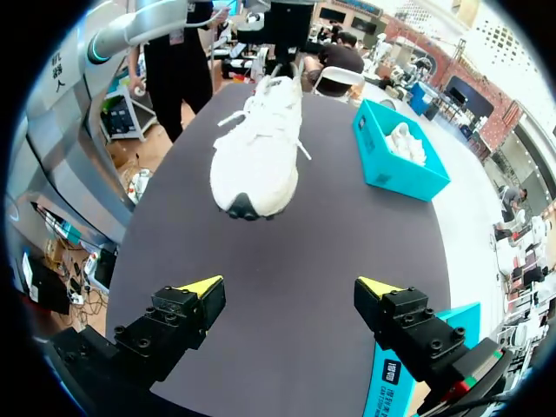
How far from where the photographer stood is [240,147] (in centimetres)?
17.4

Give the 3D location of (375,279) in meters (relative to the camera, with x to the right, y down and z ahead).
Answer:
(0.204, 0.158, 0.386)

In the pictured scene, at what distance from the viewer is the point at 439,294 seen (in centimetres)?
38.4

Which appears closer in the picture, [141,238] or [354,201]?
[141,238]

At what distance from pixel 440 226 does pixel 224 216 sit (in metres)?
0.72

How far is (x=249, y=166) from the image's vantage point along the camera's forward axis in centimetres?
16.5

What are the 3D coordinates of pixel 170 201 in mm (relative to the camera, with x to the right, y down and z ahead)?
(-307, -32, 394)

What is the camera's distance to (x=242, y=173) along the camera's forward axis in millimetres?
164

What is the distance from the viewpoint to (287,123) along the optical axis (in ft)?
0.62

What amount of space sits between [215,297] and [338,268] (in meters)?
0.34

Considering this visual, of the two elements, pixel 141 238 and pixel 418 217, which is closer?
pixel 141 238

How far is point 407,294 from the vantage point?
0.233 feet

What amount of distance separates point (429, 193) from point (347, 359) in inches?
23.01

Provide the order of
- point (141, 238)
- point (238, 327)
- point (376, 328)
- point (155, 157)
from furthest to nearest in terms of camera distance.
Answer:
point (155, 157) > point (141, 238) > point (238, 327) > point (376, 328)

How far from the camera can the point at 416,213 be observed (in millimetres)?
520

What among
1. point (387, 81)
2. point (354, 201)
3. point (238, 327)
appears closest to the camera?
point (238, 327)

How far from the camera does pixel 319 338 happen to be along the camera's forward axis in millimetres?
305

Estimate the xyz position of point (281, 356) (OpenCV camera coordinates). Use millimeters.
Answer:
(-18, 279, 276)

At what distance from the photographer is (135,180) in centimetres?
79.2

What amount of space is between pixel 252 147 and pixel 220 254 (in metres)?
0.27

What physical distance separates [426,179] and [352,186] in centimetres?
26.0

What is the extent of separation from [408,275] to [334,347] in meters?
0.28

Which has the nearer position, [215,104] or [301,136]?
[301,136]
